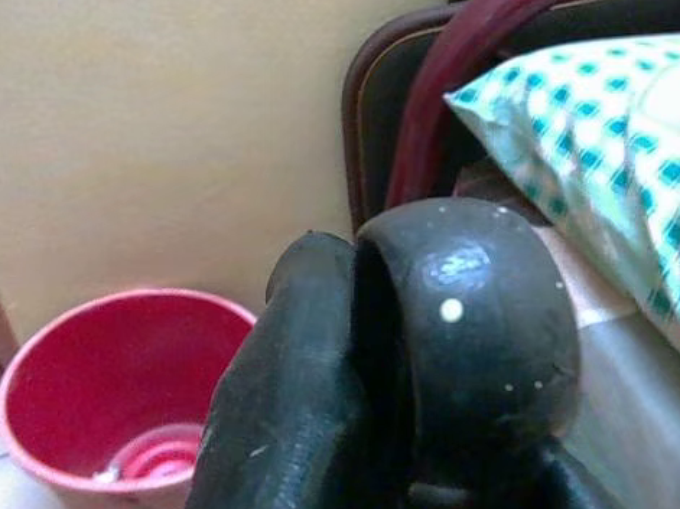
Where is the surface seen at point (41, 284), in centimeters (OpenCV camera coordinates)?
(-35.0, 3.5, 68.9)

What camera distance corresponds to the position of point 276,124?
0.614 meters

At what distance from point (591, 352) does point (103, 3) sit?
18.96 inches

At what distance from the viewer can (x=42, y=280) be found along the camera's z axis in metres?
0.687

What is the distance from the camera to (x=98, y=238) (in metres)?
0.663

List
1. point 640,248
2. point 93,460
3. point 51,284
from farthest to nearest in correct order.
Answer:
point 93,460, point 51,284, point 640,248

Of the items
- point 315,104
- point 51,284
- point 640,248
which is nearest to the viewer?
point 640,248

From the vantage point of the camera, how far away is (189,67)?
553 millimetres

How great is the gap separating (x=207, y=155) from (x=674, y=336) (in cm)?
46.0

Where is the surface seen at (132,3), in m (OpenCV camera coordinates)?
(-0.183, -0.221, 0.504)

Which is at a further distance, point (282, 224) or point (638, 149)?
point (282, 224)

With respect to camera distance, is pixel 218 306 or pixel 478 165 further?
pixel 218 306

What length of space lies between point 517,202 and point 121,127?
385mm

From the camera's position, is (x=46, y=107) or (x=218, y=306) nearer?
(x=46, y=107)

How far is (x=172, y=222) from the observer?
0.670 m

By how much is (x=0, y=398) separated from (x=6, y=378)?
0.081ft

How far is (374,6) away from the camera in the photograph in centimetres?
55.3

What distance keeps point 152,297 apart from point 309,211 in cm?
21.9

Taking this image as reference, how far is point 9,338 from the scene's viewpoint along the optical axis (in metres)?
0.734

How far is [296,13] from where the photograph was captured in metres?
0.542

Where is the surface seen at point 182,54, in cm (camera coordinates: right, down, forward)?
(-14.8, -18.9, 54.3)

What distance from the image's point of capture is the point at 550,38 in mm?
499

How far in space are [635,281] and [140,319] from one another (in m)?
0.570
